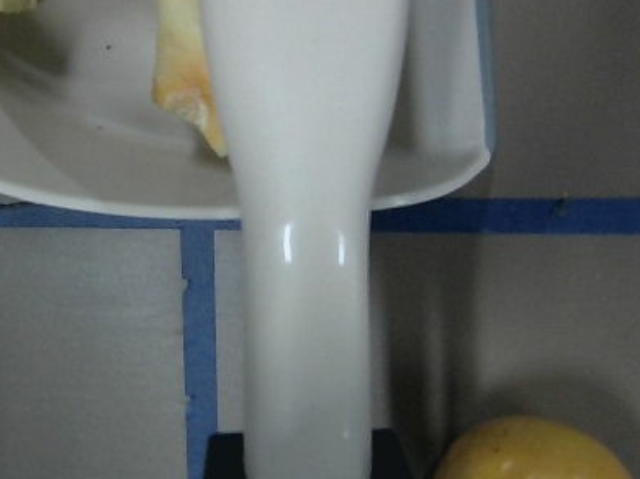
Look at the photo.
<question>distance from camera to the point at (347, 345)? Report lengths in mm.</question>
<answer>approx. 132 mm</answer>
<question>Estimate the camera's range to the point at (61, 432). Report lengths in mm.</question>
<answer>approx. 242 mm</answer>
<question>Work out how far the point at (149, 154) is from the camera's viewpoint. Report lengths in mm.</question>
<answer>approx. 208 mm</answer>
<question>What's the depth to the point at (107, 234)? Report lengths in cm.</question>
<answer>approx. 22.5 cm</answer>
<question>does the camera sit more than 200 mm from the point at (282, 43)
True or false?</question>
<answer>false</answer>
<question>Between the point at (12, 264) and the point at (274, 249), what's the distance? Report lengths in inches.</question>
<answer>approx. 5.2 in</answer>
